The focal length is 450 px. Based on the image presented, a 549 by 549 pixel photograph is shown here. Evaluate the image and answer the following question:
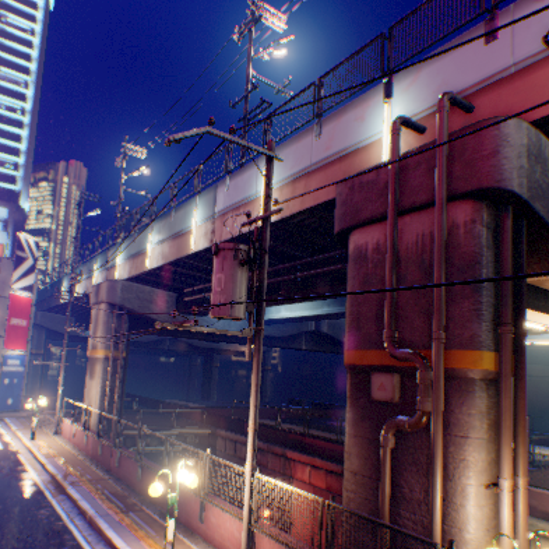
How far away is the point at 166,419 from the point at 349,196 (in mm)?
27986

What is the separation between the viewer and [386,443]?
8645 millimetres

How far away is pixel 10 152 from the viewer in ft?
195

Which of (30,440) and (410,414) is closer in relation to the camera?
(410,414)

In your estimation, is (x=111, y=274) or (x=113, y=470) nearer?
(x=113, y=470)

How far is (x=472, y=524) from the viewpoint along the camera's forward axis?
7517 mm

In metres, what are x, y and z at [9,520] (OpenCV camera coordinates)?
(-7.57, 7.00, 11.53)

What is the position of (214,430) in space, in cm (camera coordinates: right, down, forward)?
(-432, 1117, 3046)

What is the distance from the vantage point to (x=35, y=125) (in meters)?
62.0

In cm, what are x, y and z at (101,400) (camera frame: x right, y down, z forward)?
(-1009, 734, 2462)

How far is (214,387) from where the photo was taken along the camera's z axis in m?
74.9

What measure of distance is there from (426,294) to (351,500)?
4.71m

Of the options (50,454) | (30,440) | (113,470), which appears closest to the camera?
(113,470)

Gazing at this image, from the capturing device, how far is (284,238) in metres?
17.4

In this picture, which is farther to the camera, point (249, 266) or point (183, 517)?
point (183, 517)

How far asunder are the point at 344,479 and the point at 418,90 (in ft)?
29.7

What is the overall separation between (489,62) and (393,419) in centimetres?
736

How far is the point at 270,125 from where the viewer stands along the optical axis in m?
16.0

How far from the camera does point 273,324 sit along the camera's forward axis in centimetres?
3224

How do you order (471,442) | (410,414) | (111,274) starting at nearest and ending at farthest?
(471,442)
(410,414)
(111,274)

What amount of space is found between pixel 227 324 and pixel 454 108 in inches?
865

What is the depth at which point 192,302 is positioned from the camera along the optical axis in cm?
2607

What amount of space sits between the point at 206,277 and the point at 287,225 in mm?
8901
